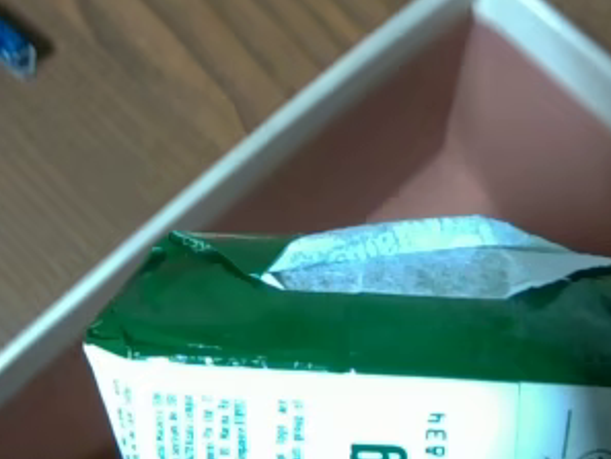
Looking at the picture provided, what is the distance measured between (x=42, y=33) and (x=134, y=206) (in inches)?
2.73

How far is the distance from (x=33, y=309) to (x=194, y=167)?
0.063m

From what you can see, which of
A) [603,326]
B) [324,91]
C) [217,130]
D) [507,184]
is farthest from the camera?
[217,130]

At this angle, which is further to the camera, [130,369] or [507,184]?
[507,184]

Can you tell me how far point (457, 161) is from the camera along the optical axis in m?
0.200

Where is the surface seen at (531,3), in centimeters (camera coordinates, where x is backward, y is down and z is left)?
(-11.8, -4.1, -4.1)

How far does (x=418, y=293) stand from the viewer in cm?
6.2

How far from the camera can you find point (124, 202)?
21.4 centimetres

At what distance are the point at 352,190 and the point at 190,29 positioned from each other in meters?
0.094

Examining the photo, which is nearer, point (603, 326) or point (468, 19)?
point (603, 326)

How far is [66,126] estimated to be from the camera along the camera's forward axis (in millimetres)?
224

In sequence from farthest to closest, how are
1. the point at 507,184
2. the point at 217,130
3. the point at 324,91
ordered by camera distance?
the point at 217,130 → the point at 507,184 → the point at 324,91

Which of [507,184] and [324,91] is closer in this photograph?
[324,91]

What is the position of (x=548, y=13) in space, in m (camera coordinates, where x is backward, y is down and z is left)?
(-0.118, -0.039, -0.044)

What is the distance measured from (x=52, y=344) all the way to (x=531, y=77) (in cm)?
10.1

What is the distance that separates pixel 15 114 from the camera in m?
0.227

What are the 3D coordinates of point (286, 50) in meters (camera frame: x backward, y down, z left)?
(-0.223, -0.058, 0.005)

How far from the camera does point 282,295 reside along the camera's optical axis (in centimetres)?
6.2

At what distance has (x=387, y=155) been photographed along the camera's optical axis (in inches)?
6.54

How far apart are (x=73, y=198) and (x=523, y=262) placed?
176mm

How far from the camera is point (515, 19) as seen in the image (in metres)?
0.121

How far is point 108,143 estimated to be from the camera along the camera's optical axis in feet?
0.723

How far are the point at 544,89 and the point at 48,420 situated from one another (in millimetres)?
119
